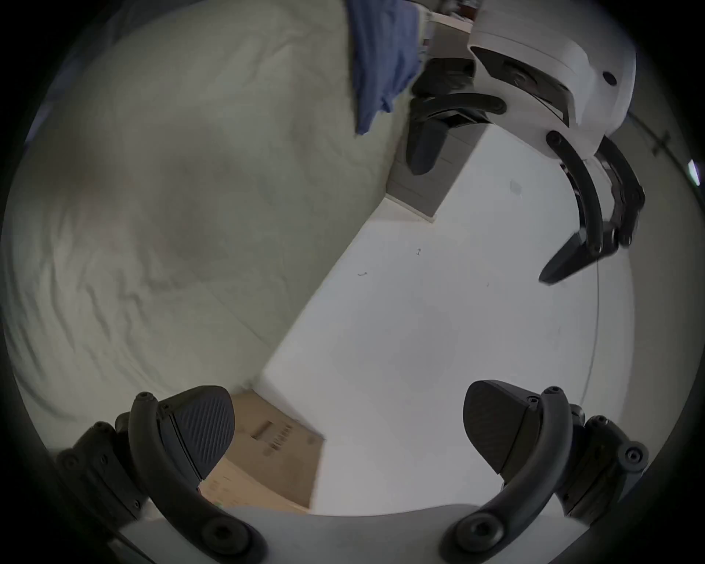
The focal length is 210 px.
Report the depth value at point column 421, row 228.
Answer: ~138.4cm
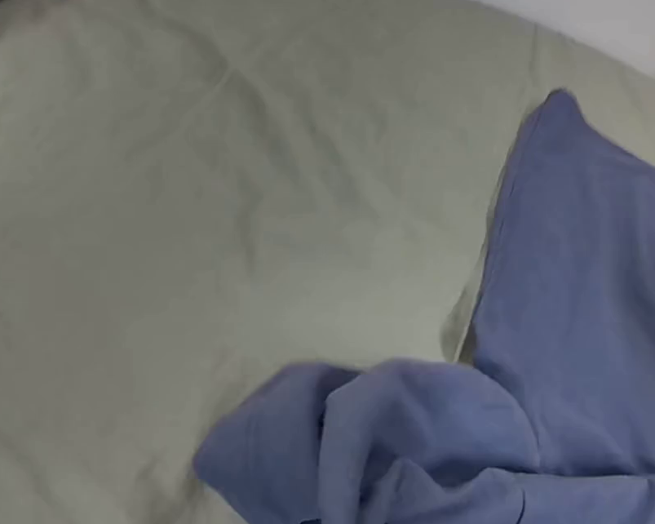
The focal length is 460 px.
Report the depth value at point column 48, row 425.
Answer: ~17.2cm
